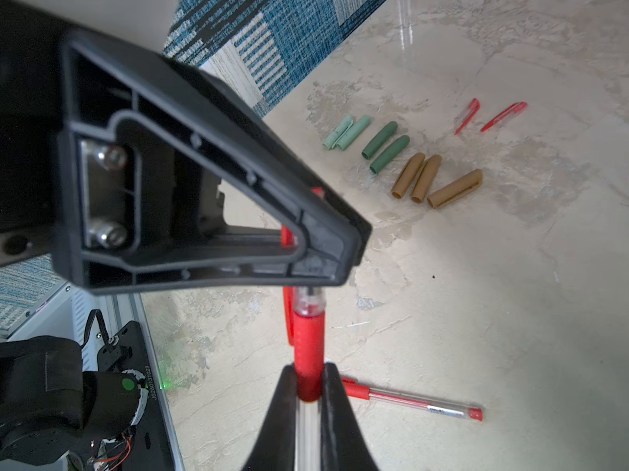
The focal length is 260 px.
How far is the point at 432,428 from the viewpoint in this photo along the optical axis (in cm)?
21.6

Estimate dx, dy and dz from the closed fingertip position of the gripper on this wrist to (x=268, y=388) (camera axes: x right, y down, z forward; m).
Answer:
(-0.045, 0.099, 0.181)

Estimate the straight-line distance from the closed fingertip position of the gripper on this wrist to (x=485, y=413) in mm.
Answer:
193

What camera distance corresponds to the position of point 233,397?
28.5cm

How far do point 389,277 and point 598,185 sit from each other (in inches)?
7.86

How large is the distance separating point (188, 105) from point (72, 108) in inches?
1.07

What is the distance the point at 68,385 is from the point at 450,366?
0.33m

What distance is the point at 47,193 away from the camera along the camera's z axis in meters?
0.07

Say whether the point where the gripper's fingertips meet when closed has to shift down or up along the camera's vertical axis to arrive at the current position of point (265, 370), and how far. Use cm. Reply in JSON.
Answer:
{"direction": "down", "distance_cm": 8.6}

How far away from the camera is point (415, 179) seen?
314 millimetres

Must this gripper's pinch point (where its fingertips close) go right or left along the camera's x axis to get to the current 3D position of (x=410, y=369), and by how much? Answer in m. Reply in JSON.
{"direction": "right", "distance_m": 0.087}

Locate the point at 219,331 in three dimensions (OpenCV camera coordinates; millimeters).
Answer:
(-117, 111, 326)

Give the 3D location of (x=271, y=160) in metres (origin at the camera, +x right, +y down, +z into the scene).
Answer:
(-0.011, -0.018, 0.068)

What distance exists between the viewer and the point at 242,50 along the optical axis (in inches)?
18.30

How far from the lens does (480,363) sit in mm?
222

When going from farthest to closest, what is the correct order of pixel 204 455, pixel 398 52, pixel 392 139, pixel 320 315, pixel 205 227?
pixel 398 52
pixel 392 139
pixel 204 455
pixel 205 227
pixel 320 315

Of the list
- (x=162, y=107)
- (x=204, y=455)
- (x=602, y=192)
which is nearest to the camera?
(x=162, y=107)

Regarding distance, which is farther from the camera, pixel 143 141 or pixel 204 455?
pixel 204 455

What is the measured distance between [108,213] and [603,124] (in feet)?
1.32

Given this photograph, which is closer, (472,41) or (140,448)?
(140,448)

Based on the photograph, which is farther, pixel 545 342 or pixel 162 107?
pixel 545 342

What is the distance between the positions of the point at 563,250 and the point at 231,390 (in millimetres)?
343

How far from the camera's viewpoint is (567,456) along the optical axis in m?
0.18

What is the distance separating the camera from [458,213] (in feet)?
0.92

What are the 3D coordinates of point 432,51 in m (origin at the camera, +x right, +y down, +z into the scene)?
(0.175, -0.256, 0.394)

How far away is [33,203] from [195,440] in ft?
0.99

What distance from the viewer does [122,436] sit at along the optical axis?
29.6cm
